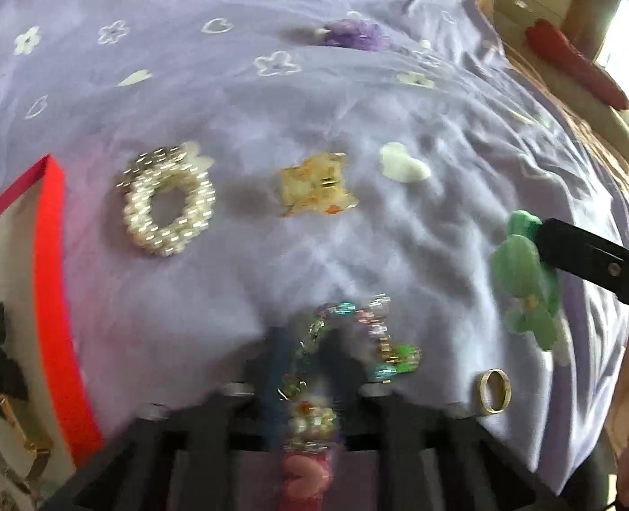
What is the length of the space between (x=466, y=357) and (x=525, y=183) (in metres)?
0.167

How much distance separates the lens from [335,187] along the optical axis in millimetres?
138

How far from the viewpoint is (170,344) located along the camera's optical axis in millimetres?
111

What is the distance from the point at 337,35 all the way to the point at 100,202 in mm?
301

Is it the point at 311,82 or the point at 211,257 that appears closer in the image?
the point at 211,257

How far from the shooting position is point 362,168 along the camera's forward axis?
17.1 cm

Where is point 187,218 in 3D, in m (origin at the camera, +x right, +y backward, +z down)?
(-0.065, -0.133, -0.019)

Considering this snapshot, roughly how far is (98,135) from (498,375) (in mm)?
320

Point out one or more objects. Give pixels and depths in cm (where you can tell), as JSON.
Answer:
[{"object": "pink charm", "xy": [304, 480], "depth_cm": 7.7}, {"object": "pearl hair tie", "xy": [168, 204]}, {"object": "green flower hair clip", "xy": [523, 281], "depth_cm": 7.5}, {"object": "red box", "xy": [57, 285]}, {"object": "multicoloured beaded bracelet", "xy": [379, 330]}, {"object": "gold ring", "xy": [494, 392]}]

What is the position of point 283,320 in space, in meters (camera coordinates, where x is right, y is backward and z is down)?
(-0.014, -0.123, 0.029)

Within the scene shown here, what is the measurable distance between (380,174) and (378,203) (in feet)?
0.079

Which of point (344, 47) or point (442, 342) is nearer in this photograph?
point (442, 342)

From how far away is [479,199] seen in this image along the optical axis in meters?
0.170

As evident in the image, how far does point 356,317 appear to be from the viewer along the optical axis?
0.124 m

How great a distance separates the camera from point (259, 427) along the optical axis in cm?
6.5

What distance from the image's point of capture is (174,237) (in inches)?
5.08

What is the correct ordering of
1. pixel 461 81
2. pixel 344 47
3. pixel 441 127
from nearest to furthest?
pixel 441 127 < pixel 344 47 < pixel 461 81

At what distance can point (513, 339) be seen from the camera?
120 mm
